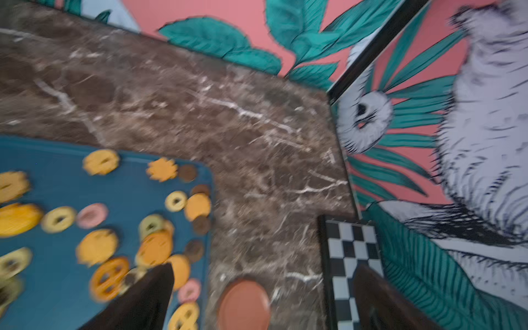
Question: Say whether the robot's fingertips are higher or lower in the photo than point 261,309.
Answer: higher

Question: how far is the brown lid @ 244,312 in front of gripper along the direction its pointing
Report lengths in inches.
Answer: about 4 in

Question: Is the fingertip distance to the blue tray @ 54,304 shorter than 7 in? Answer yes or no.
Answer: no

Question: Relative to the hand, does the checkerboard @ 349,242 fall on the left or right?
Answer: right

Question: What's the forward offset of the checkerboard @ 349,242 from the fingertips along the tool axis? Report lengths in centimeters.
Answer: about 21 cm

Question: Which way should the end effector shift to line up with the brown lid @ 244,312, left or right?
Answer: left

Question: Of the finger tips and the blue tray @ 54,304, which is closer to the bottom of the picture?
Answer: the blue tray @ 54,304

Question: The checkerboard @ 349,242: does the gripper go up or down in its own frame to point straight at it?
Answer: down

